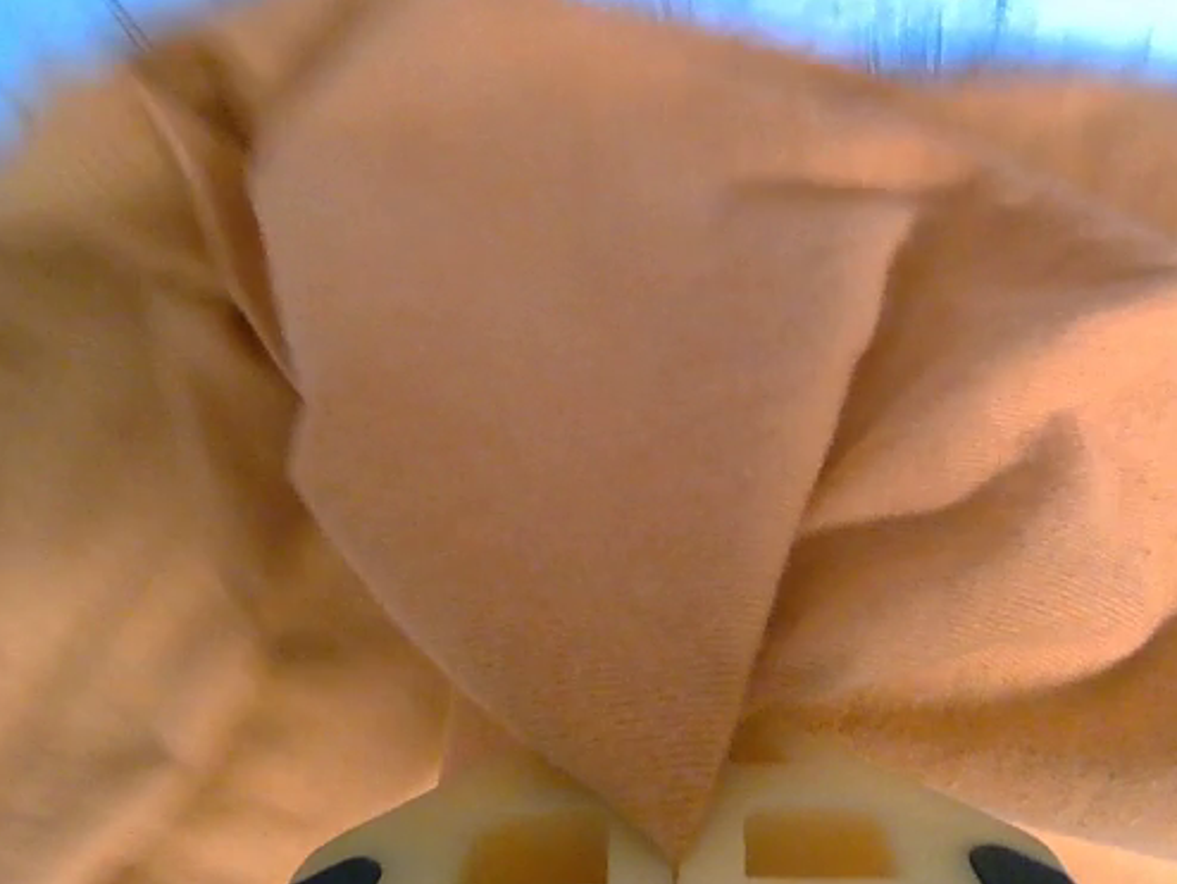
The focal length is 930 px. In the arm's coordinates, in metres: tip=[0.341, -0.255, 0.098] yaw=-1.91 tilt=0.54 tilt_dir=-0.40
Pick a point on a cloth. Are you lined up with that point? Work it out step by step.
Cloth: pixel (613, 389)
Spot straight below the gripper: (656, 632)
Gap right in the picture ≈ -0.005 m
Gap up in the picture ≈ 0.039 m
Picture right, in the arm's axes = (cos(yaw), sin(yaw)) = (cos(-1.91), sin(-1.91)) = (-0.333, -0.943)
Picture up, in the arm's axes = (-sin(yaw), cos(yaw)) = (0.943, -0.333)
Move = gap right * picture right + gap up * picture up = -0.005 * (-0.333, -0.943) + 0.039 * (0.943, -0.333) = (0.038, -0.008) m
Goal = tip + move = (0.341, -0.255) + (0.038, -0.008) = (0.379, -0.263) m
Distance to move = sqrt(0.038^2 + (-0.008)^2) = 0.039 m
Lined up (within 0.02 m)? 0.039 >= 0.02, so no
